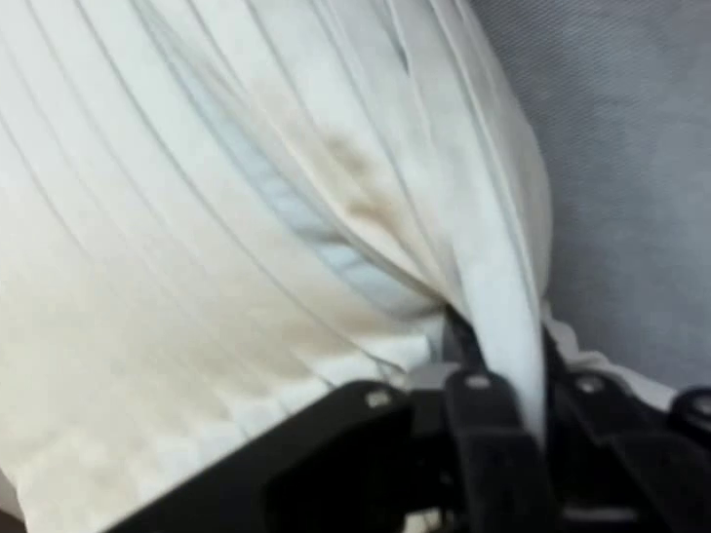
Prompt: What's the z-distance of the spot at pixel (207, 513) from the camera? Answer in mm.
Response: It's roughly 92 millimetres from the lens.

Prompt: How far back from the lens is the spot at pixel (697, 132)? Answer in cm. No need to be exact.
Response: Around 24 centimetres.

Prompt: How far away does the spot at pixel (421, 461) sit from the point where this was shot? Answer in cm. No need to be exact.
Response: It's about 12 centimetres away.

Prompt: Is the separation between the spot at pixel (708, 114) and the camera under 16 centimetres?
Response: nope

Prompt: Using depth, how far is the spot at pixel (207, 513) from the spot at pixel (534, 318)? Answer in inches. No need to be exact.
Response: Somewhere around 3 inches.

